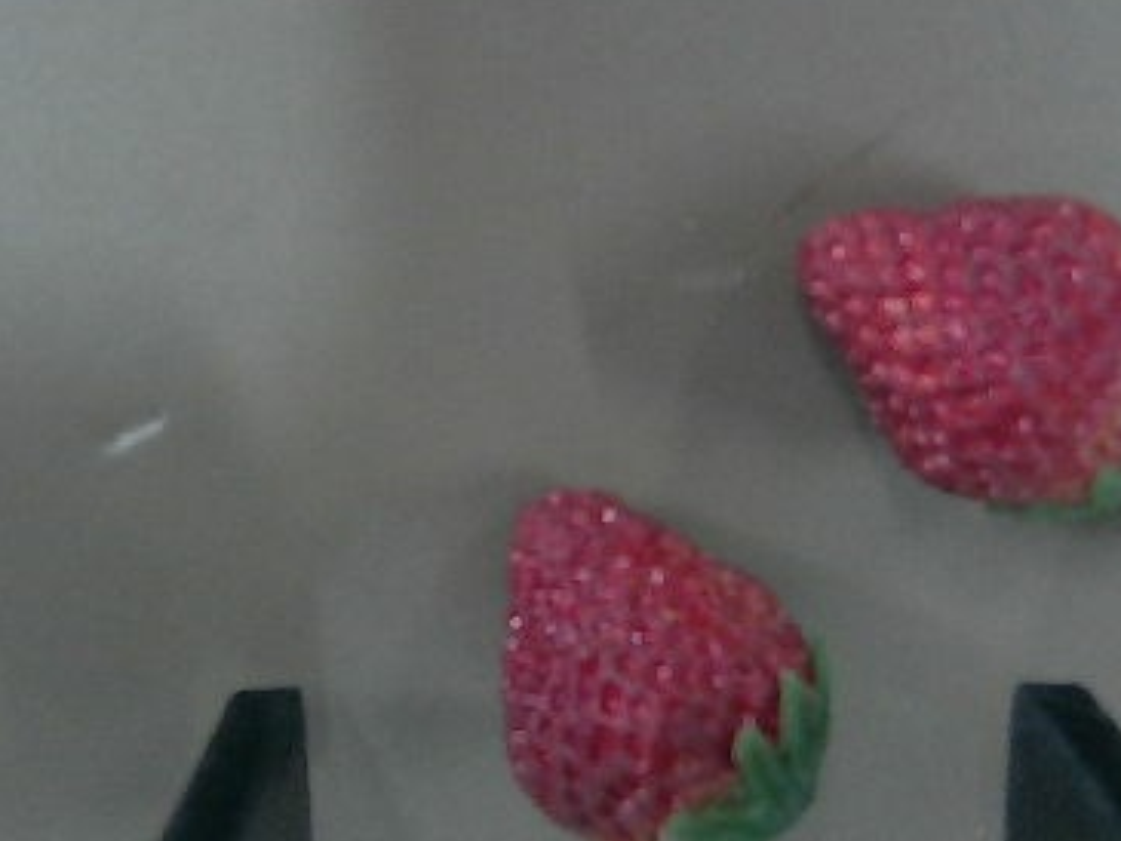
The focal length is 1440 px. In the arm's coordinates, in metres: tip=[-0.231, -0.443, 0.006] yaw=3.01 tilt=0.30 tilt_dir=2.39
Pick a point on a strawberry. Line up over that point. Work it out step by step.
Strawberry: pixel (664, 689)
Spot straight below the gripper: (658, 742)
Offset right in the picture ≈ -0.005 m
Offset up in the picture ≈ 0.020 m
Picture right, in the arm's axes = (cos(yaw), sin(yaw)) = (cos(3.01), sin(3.01)) = (-0.991, 0.131)
Picture up, in the arm's axes = (-sin(yaw), cos(yaw)) = (-0.131, -0.991)
Move = offset right × picture right + offset up × picture up = -0.005 × (-0.991, 0.131) + 0.020 × (-0.131, -0.991) = (0.002, -0.020) m
New position = tip + move = (-0.231, -0.443) + (0.002, -0.020) = (-0.229, -0.463) m
Length of the move = √(0.002² + (-0.020)²) = 0.02010 m
Lined up to begin with (within 0.02 m)? 0.02010 ≥ 0.02, so no
